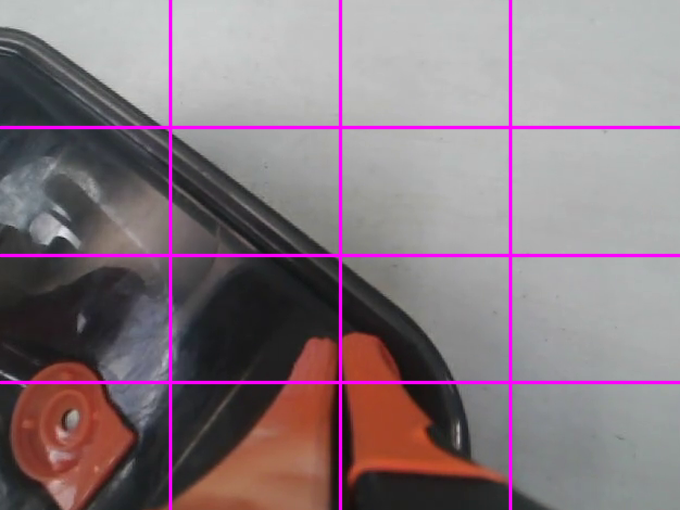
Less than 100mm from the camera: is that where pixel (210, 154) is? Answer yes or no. no
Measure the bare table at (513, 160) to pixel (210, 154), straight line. 123mm
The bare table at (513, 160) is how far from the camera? 200mm
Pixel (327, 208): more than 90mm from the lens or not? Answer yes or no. yes
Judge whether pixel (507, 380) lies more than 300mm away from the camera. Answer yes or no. no
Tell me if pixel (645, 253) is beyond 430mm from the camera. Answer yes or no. no
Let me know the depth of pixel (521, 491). 180mm
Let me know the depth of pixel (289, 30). 230mm
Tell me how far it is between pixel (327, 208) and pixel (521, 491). 119mm
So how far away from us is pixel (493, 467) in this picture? 183mm
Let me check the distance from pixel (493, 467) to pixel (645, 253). 89mm
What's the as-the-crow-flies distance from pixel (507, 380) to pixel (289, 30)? 167mm
